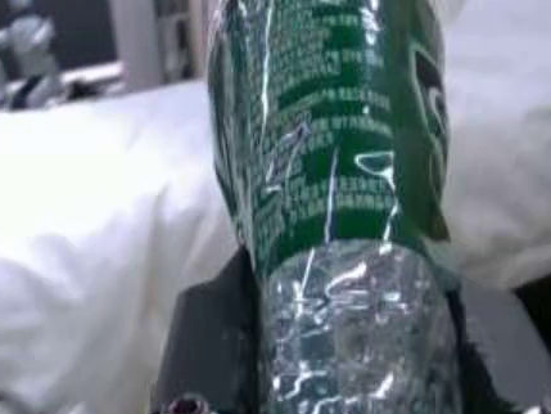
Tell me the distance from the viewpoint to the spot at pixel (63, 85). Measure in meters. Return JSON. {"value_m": 5.178}
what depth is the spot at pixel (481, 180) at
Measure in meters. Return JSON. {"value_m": 0.899}
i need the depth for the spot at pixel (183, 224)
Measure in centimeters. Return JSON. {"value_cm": 74.5}
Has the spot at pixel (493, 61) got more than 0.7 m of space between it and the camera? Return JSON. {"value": true}
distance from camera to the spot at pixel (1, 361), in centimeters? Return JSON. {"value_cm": 64.7}
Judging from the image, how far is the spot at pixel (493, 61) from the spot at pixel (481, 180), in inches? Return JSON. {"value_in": 10.1}
